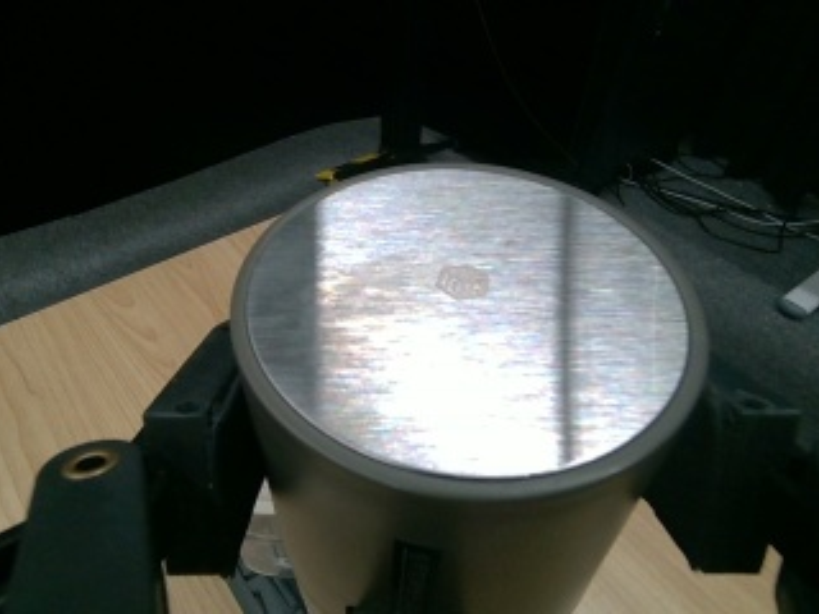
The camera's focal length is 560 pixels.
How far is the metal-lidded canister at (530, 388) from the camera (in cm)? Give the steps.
Real size ≈ 5.0 cm
Endpoints: (249, 388), (699, 388)
Size in pixels = 699 − 249 = 450 px
Distance from the camera = focal length × real size ÷ size in pixels = 560 × 5.0 ÷ 450 = 6.2 cm
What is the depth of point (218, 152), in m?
1.530
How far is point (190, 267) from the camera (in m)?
0.519
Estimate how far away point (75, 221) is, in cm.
139.2
